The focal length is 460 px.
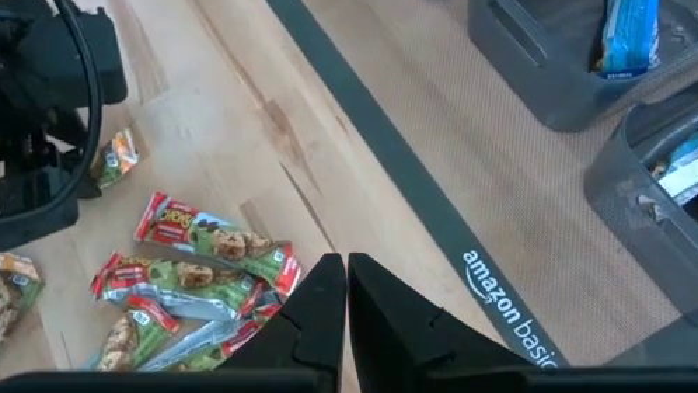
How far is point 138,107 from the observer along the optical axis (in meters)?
0.378

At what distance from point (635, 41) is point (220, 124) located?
0.299 m

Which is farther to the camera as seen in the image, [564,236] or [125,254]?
[125,254]

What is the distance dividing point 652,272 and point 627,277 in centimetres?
1.3

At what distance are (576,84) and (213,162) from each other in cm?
25.3

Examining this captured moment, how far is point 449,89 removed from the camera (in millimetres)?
350

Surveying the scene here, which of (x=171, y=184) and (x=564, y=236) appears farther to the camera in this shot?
(x=171, y=184)

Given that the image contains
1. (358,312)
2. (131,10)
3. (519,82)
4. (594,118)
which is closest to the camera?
(358,312)

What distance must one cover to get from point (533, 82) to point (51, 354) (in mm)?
393

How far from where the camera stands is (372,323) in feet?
0.271

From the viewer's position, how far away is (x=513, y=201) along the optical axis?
1.047 feet

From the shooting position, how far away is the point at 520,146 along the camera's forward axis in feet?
1.084

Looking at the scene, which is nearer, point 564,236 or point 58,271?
point 564,236

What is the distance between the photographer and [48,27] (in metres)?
0.248

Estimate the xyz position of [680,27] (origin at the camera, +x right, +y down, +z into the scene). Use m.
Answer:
(0.233, -0.119, 0.341)

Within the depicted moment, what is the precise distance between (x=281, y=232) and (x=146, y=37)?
9.00 inches

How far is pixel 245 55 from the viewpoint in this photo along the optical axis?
0.381 meters

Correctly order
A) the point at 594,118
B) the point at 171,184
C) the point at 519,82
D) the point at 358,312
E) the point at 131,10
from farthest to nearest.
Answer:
the point at 131,10 > the point at 171,184 > the point at 519,82 > the point at 594,118 > the point at 358,312

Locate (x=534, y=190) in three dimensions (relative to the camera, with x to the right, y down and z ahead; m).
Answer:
(0.125, -0.004, 0.320)

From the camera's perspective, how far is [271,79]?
37.1cm

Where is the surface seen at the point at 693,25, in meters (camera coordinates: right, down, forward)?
(0.241, -0.120, 0.341)

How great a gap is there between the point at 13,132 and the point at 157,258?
128mm

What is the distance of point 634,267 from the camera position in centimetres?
29.8
